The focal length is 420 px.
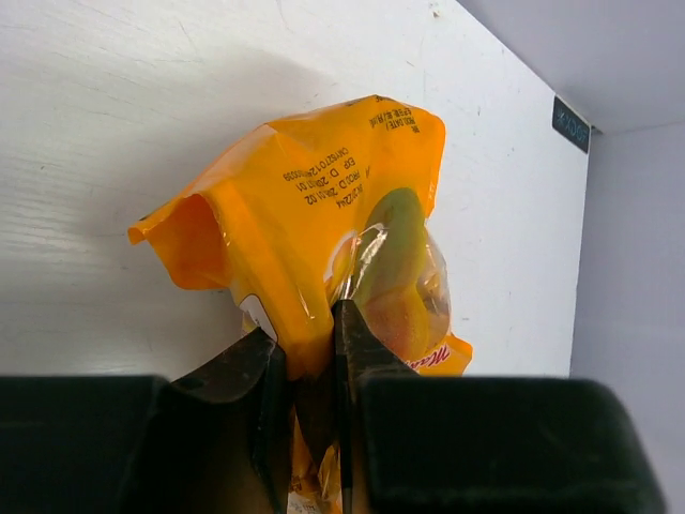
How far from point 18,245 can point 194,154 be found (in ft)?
0.24

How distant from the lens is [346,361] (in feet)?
0.29

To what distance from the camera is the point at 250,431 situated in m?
0.06

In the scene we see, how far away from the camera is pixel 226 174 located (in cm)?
11.1

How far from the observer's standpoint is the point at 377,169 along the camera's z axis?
0.495 ft

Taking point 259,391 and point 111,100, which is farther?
point 111,100

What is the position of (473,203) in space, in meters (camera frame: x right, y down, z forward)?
(0.111, -0.046, 0.334)

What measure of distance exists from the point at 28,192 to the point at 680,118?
0.62m

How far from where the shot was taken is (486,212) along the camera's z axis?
0.35 metres

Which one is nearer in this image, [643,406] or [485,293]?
[485,293]

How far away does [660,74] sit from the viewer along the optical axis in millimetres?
388

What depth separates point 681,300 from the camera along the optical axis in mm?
477

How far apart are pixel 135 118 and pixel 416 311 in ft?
0.44

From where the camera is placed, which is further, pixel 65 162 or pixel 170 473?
pixel 65 162

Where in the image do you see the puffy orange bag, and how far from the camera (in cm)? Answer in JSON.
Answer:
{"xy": [305, 203], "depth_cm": 12.1}

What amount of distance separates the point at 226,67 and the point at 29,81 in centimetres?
7.8

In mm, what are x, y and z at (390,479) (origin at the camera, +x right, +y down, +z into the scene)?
(4, 16, 30)

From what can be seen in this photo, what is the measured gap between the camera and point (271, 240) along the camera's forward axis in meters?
0.11
